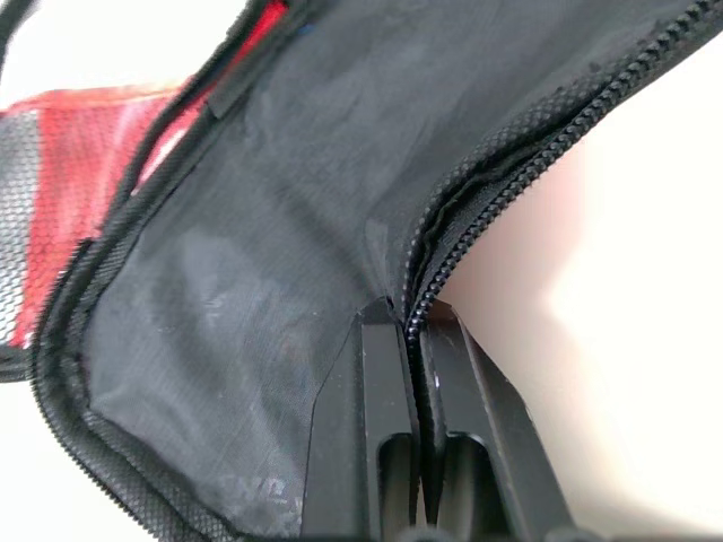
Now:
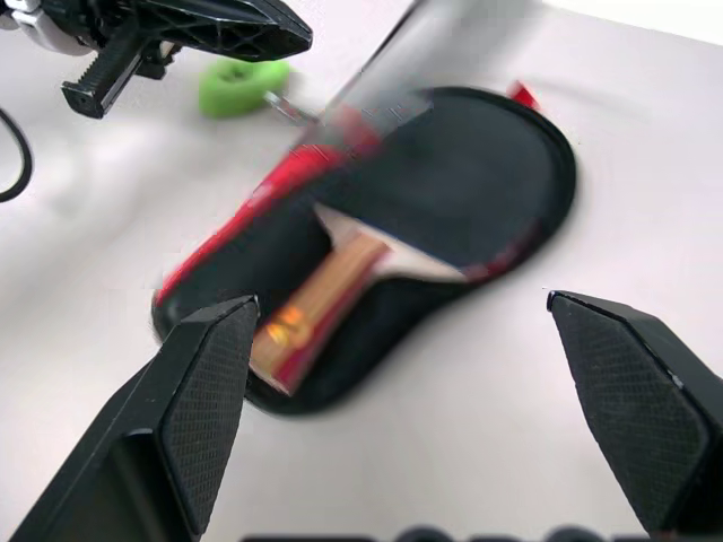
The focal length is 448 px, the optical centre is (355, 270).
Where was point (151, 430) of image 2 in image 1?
on the gripper
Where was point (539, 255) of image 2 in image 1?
out of view
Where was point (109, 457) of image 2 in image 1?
on the gripper
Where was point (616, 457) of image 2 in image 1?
on the gripper
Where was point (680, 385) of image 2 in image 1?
on the gripper
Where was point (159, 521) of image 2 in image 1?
on the gripper
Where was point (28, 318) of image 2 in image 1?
out of view
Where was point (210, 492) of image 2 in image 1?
on the gripper
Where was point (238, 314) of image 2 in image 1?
on the gripper
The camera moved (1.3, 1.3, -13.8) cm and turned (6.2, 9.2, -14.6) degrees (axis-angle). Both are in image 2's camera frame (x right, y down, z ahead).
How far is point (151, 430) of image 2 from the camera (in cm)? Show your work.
In image 1: it moves with the camera, so can't triangulate
Depth by eye ≈ 5.9 cm
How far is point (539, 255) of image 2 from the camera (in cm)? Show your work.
In image 1: out of view, so can't triangulate
Depth by eye ≈ 27.0 cm
